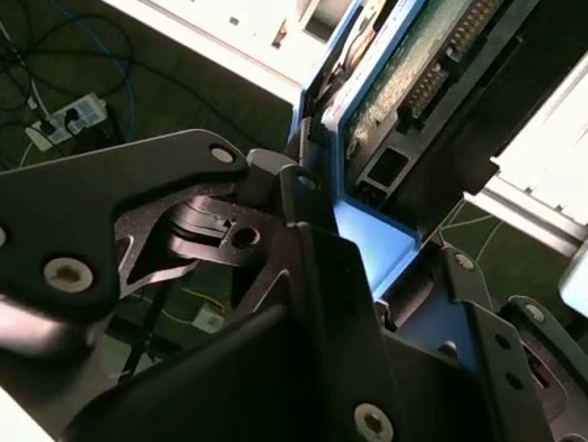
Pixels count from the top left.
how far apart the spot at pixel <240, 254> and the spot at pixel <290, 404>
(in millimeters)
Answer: 46 millimeters
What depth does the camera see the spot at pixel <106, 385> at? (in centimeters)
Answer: 7.0 centimeters
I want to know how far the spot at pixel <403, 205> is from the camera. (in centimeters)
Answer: 12.8 centimeters
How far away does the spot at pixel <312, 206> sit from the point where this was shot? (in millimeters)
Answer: 109 millimeters
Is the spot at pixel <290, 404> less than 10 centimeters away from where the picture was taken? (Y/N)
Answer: Y
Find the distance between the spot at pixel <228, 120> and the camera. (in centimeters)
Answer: 137.0 centimeters
